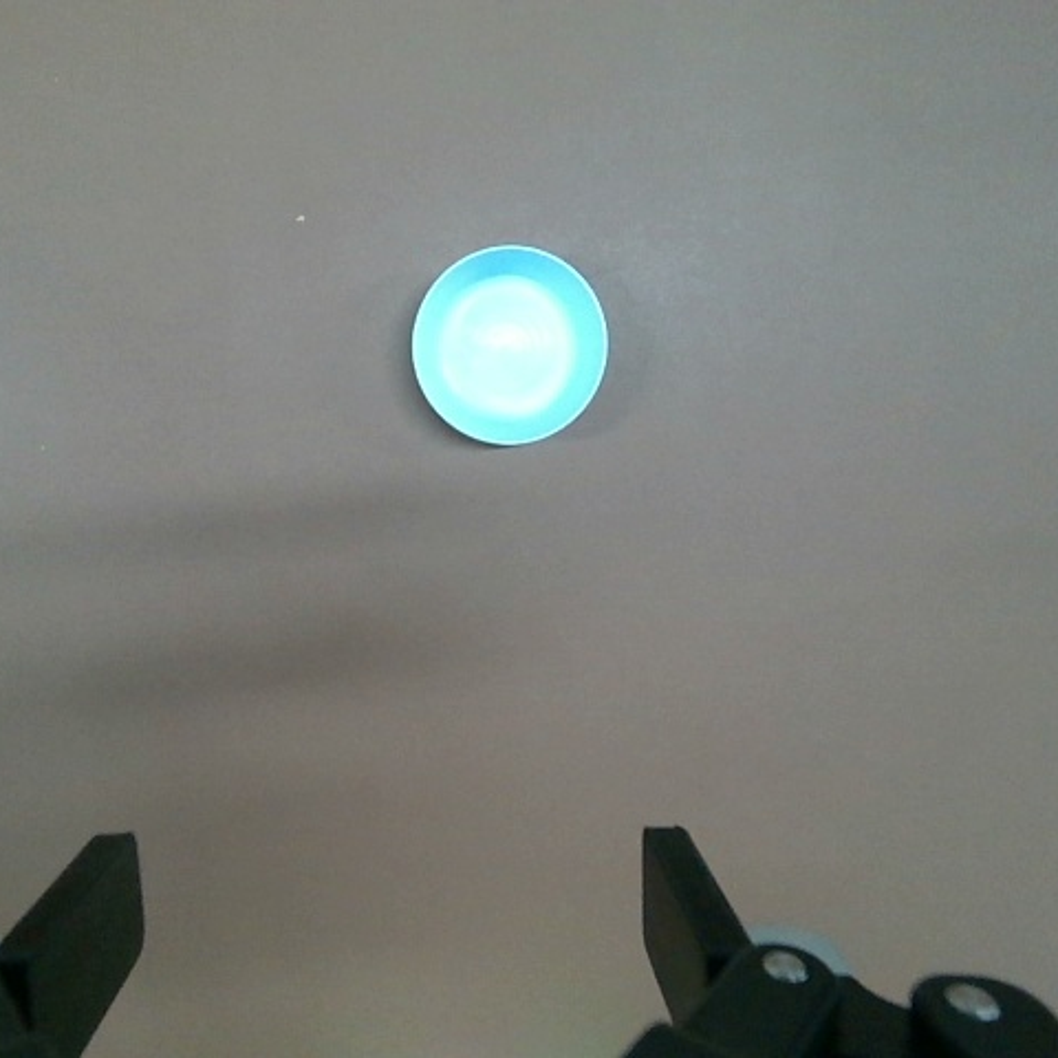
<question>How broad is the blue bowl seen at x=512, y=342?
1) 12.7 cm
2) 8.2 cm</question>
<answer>1</answer>
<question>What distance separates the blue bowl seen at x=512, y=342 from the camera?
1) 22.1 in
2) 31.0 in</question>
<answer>1</answer>
